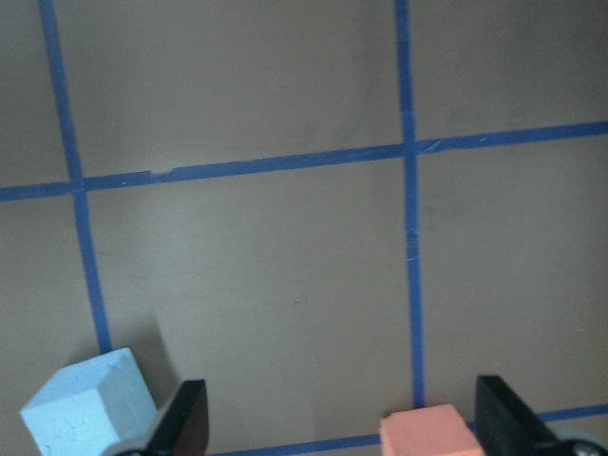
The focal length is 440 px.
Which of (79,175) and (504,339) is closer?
(79,175)

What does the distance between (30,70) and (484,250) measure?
355 mm

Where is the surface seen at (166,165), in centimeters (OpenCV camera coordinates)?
(-10.1, -4.5, 32.1)

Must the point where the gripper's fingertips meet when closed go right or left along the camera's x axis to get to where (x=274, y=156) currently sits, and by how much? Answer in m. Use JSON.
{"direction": "left", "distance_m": 0.035}

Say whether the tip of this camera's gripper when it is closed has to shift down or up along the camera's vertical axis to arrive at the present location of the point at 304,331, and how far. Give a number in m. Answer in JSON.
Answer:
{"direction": "down", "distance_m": 0.024}

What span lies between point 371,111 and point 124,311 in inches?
9.46

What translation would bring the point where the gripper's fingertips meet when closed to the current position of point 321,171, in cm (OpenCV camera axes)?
(0.0, -10.0, 16.7)

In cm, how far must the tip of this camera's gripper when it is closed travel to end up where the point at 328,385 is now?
21.4

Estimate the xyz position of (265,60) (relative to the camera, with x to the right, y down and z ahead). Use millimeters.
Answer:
(-28, -118, 310)

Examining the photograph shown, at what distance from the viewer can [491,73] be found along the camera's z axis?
1.047 feet

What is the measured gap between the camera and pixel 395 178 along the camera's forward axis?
0.33 m

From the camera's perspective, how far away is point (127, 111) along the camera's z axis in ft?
1.02

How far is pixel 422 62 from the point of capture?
0.32 m

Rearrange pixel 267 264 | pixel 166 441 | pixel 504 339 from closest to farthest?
1. pixel 166 441
2. pixel 267 264
3. pixel 504 339

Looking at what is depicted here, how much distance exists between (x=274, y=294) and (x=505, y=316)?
0.19m

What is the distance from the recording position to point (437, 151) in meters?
0.33

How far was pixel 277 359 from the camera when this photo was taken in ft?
1.17

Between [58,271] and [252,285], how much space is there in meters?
0.15

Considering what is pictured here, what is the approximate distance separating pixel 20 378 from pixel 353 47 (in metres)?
0.36

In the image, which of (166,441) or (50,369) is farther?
(50,369)

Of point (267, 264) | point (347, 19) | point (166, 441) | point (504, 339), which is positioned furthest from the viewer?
point (504, 339)

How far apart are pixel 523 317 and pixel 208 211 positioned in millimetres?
265

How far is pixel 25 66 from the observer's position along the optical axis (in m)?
0.30

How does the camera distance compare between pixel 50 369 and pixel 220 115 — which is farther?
pixel 50 369

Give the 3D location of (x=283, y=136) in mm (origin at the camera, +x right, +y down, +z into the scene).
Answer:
(-16, -67, 321)

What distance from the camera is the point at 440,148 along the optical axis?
32.8 cm

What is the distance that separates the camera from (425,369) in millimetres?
364
